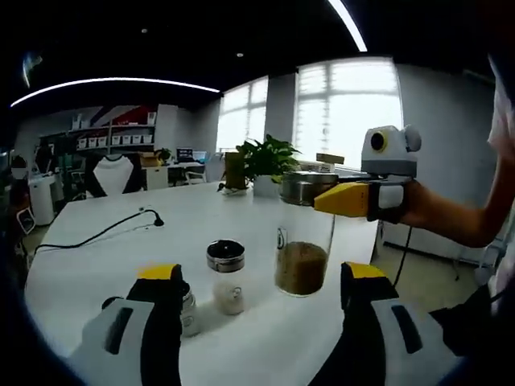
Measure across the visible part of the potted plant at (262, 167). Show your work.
Physical size ≈ 30.3 cm
Edge pixels: (245, 173), (293, 158)
Apparent size = √((293 - 245)² + (173 - 158)²) = 50 px
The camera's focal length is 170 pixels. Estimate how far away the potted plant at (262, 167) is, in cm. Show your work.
Depth = focal length · physical size / apparent size = 170 · 30.3 / 50 = 103.0 cm
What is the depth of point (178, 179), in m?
3.636
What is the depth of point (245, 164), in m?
1.042
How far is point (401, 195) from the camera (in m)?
0.119
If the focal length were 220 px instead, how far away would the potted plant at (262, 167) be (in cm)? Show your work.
Depth = focal length · physical size / apparent size = 220 · 30.3 / 50 = 133.3 cm
